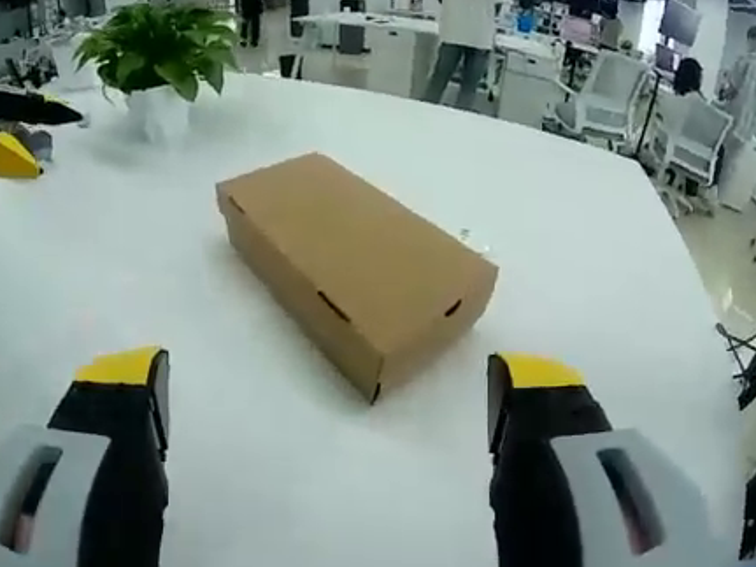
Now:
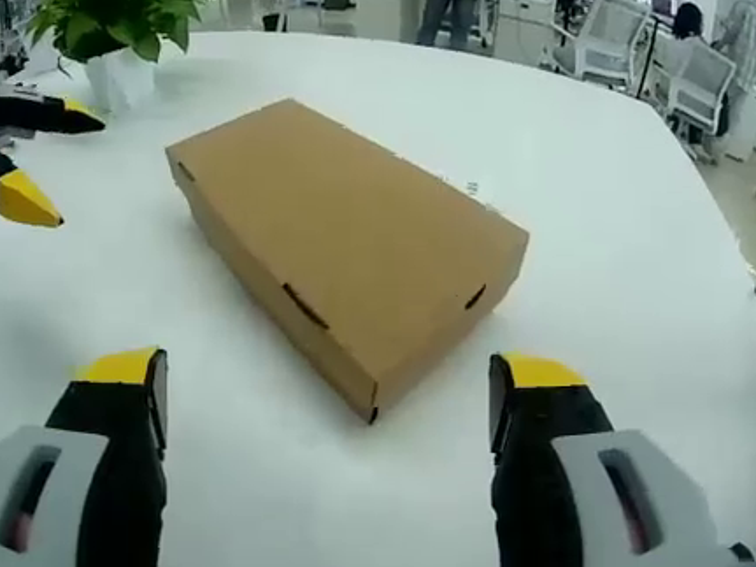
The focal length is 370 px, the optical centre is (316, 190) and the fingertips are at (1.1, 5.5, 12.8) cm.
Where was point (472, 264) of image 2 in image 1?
[451, 283]
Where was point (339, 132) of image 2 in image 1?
[358, 183]
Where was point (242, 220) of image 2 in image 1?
[286, 244]
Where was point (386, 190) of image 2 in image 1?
[394, 230]
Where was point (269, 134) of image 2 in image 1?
[301, 179]
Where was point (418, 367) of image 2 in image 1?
[414, 363]
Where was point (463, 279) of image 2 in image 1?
[446, 295]
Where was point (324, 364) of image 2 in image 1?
[338, 356]
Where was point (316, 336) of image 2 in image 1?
[337, 329]
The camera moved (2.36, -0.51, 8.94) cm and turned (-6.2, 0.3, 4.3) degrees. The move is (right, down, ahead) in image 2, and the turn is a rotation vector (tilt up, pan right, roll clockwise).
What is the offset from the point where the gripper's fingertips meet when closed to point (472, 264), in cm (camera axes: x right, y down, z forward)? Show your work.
Same point in image 1: (451, 283)
Lens distortion: too large to triangulate
Depth ≈ 21.0 cm
Right of the camera ≈ 9.6 cm
Down from the camera ≈ 4.5 cm
Offset = (right, down, depth) - fingertips = (9.6, 4.5, 21.0) - (1.1, 5.5, 12.8) = (8.5, -1.0, 8.2) cm
Between the fingers? no
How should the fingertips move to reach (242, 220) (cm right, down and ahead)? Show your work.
Same point in image 1: (286, 244)
Lens distortion: small
With the camera's turn undone = (286, 244) rotated by (6.2, -0.3, -4.3) degrees = (287, 206)
Shift in x = 287 - 242 = 45 px
Pixels from centre = 287 - 316 = -29 px
Depth = (focal length · move right - pixels from centre · move ahead) / shift = (370 · 2.36 - (-29) · 8.94) / 45 = (873.2 - (-259.26)) / 45 = 1132.46 / 45 = 25.2 cm
Right of the camera = (x - centre x) · depth / focal length = (242 - 316) · 25.2 / 370 = -5.0 cm
Down from the camera = (y - centre y) · depth / focal length = (220 - 190) · 25.2 / 370 = 2.0 cm
Offset = (right, down, depth) - fingertips = (-5.0, 2.0, 25.2) - (1.1, 5.5, 12.8) = (-6.1, -3.5, 12.4) cm
Between the fingers? no
